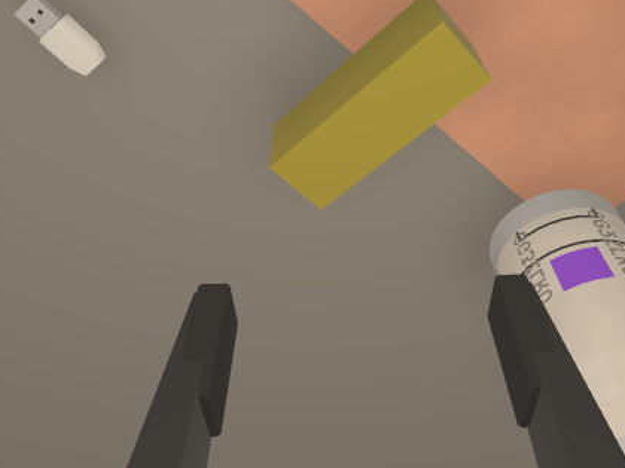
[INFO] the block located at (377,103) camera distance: 20.7 centimeters
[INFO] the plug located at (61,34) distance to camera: 22.0 centimeters
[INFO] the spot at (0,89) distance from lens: 24.5 centimeters
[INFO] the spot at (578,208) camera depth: 26.3 centimeters
